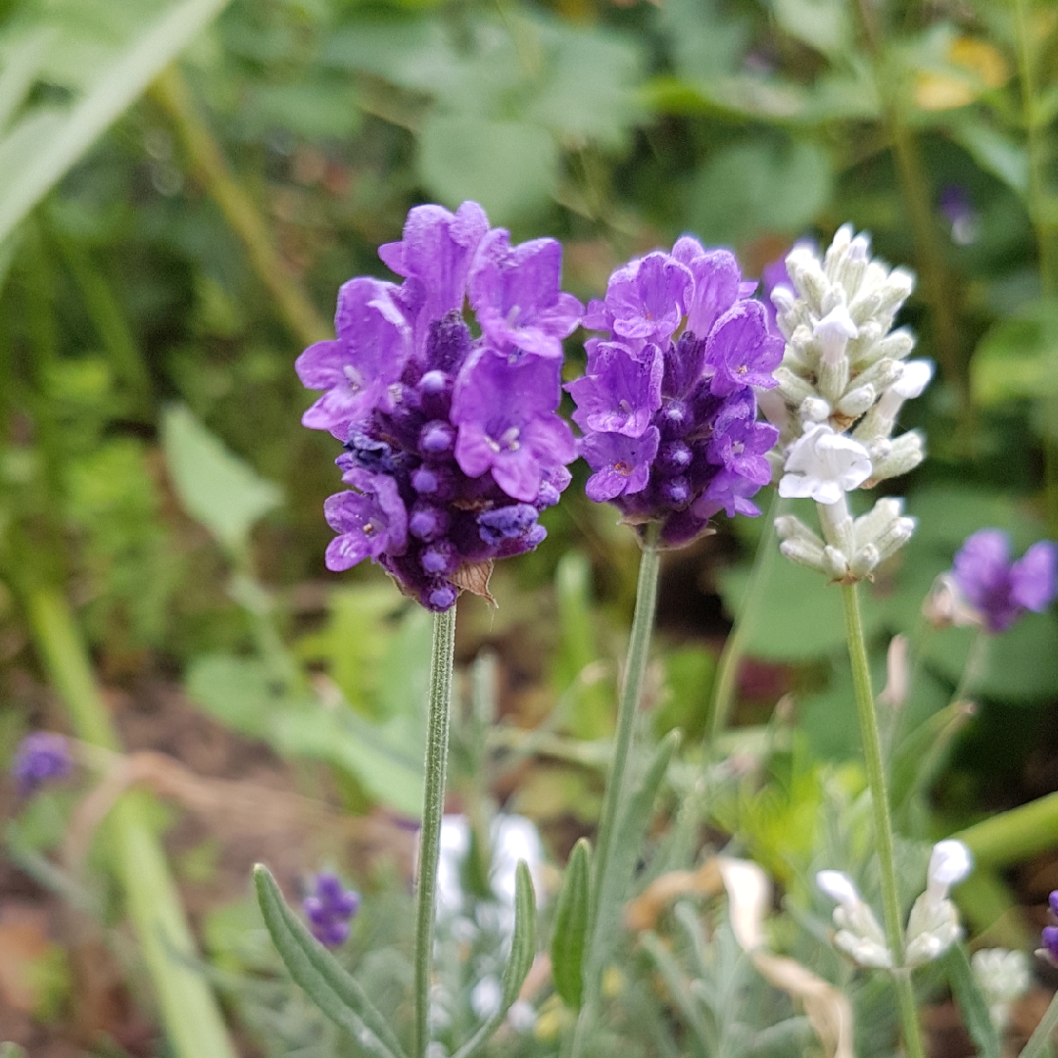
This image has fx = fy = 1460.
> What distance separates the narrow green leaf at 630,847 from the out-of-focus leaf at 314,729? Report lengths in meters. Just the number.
0.086
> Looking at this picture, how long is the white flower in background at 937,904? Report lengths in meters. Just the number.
0.011
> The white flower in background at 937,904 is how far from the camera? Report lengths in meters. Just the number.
0.121
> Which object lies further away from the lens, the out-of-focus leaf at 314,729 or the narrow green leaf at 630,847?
out-of-focus leaf
